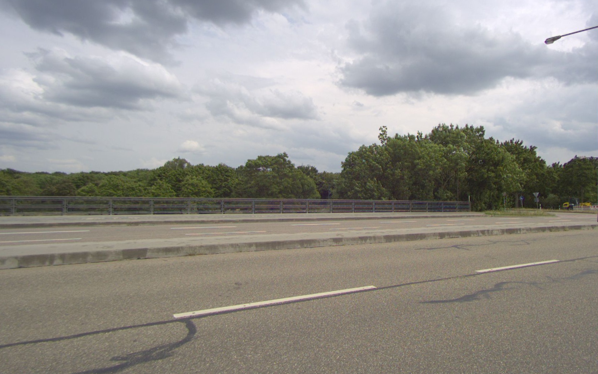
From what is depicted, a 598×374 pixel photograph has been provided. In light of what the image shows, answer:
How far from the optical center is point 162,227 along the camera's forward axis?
1540 cm

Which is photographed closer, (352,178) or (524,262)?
(524,262)

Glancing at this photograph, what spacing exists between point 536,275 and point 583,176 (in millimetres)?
89522

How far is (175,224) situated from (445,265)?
13.2 meters

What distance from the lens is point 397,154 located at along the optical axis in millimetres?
38316

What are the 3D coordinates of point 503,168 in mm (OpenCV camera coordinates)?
(26055, -2278, 43700)

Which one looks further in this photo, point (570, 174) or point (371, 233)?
point (570, 174)

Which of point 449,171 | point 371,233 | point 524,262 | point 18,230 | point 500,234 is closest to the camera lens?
point 524,262

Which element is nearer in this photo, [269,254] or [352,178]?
[269,254]

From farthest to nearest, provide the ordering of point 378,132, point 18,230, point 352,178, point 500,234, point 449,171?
1. point 378,132
2. point 449,171
3. point 352,178
4. point 18,230
5. point 500,234

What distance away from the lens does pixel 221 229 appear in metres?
14.3

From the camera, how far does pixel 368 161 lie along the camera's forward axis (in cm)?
3362

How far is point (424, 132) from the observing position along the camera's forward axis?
42.8m

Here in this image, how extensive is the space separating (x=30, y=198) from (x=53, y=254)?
660 inches

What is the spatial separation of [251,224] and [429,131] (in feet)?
104

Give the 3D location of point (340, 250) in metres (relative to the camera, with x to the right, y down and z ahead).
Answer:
(1.03, 1.50, 8.60)

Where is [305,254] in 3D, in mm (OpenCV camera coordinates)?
(152, 1461, 7931)

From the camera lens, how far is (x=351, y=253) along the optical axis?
8.19 meters

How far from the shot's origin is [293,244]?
8.81m

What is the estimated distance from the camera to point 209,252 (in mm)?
7838

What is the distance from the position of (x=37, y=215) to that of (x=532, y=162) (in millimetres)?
79230

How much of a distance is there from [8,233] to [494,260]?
1556 centimetres

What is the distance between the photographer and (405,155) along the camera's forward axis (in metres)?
34.3
